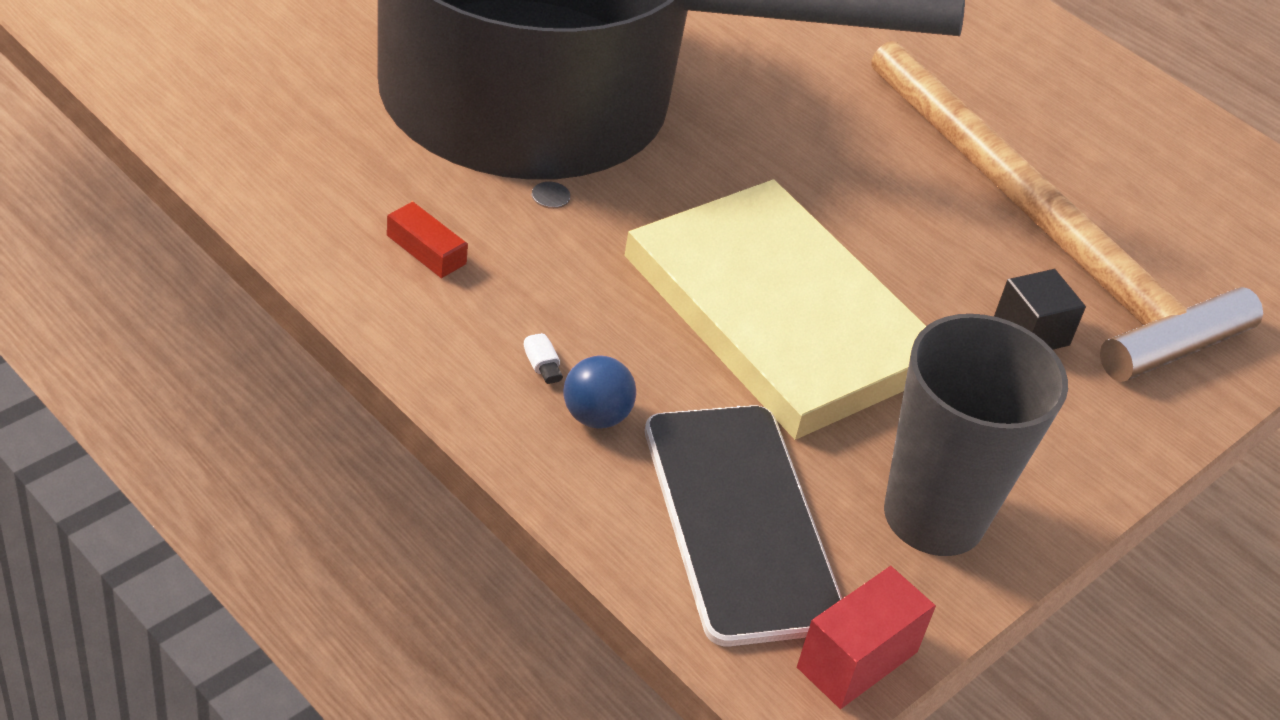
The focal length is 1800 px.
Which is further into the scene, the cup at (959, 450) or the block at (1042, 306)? block
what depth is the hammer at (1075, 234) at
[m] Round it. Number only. 1.13
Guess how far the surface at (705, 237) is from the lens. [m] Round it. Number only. 1.08
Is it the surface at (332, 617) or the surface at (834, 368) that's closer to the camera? surface at (834, 368)
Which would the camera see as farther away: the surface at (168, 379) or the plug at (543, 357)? surface at (168, 379)
